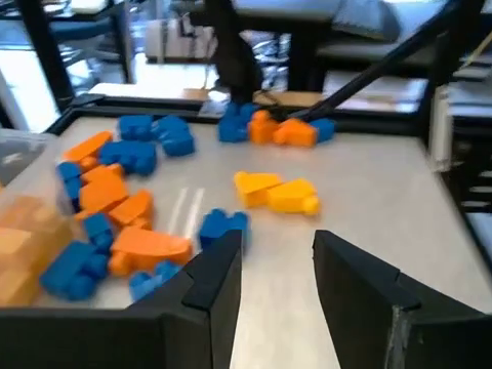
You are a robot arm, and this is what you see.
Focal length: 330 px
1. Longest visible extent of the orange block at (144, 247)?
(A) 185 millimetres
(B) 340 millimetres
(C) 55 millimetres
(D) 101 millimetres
(D) 101 millimetres
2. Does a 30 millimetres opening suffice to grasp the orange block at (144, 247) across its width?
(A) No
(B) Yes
(A) No
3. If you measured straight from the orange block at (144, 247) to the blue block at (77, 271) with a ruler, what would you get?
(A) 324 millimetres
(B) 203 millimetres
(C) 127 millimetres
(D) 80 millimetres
(D) 80 millimetres
